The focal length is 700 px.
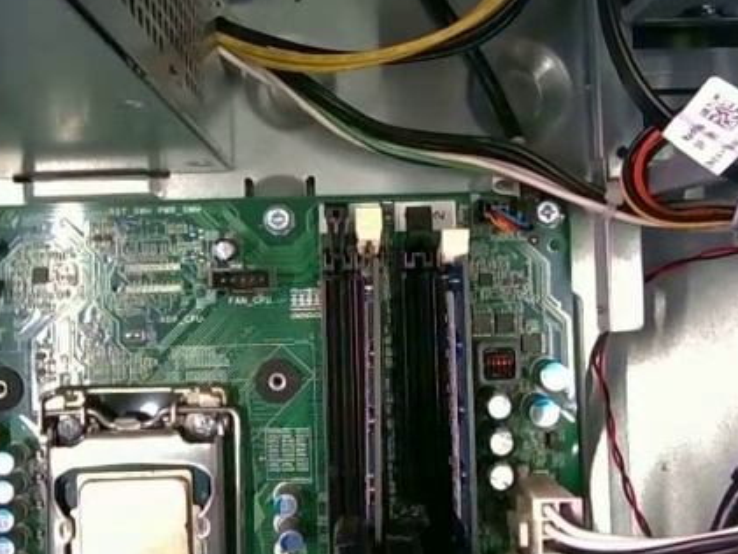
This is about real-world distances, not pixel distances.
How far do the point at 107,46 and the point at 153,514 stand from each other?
5.14 inches

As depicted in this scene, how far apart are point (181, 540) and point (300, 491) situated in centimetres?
3.3

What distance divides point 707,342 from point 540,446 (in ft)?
0.212

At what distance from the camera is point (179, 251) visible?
186 mm

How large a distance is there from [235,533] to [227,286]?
0.066m

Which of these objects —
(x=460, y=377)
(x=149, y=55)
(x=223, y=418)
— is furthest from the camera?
(x=223, y=418)

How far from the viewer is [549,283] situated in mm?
191

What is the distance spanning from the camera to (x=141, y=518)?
0.179 m

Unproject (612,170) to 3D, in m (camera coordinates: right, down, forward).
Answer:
(0.068, -0.030, 0.197)

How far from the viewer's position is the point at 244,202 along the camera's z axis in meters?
0.187

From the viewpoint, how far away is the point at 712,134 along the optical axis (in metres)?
0.122

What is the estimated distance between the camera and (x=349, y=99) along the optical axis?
199mm

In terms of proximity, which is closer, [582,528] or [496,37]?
[582,528]

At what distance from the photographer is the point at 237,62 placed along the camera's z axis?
17.7 centimetres

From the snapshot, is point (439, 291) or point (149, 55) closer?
point (149, 55)

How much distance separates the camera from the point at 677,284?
0.207 m

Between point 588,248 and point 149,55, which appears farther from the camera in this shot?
point 588,248

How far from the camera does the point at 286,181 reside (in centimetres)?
19.8

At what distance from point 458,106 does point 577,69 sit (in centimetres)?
3.6

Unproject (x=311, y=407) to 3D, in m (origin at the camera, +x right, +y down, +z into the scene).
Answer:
(-0.016, 0.035, 0.187)

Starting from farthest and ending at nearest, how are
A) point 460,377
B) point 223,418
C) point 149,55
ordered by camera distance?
point 223,418 → point 460,377 → point 149,55

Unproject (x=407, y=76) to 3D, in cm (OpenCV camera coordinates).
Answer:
(1.1, -5.8, 20.0)
